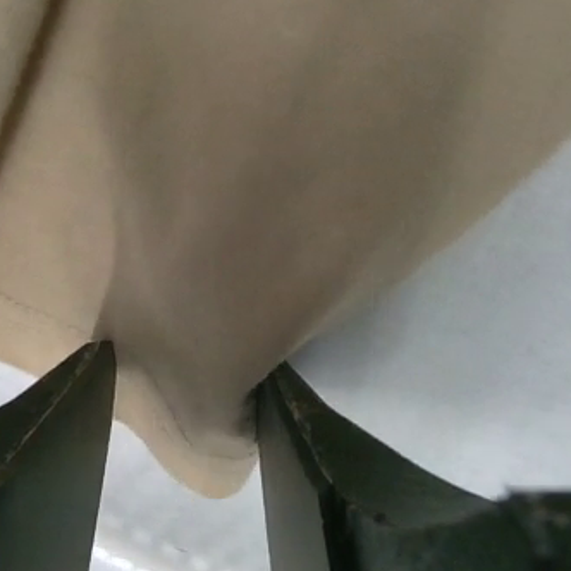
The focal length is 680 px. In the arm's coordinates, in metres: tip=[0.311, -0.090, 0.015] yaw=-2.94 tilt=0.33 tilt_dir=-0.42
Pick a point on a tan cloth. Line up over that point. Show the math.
Tan cloth: at (167, 110)
Spot straight below the gripper: (181, 364)
Offset right in the image ≈ -0.003 m
Offset up in the image ≈ 0.058 m
Image right, in the arm's axes = (cos(yaw), sin(yaw)) = (cos(-2.94), sin(-2.94)) = (-0.980, -0.200)
Image up, in the arm's axes = (-sin(yaw), cos(yaw)) = (0.200, -0.980)
Move = offset right × image right + offset up × image up = -0.003 × (-0.980, -0.200) + 0.058 × (0.200, -0.980) = (0.015, -0.056) m
Goal = tip + move = (0.311, -0.090) + (0.015, -0.056) = (0.326, -0.146) m
Length of the move = √(0.015² + (-0.056)²) = 0.058 m
Already lined up (within 0.02 m)? 0.058 ≥ 0.02, so no
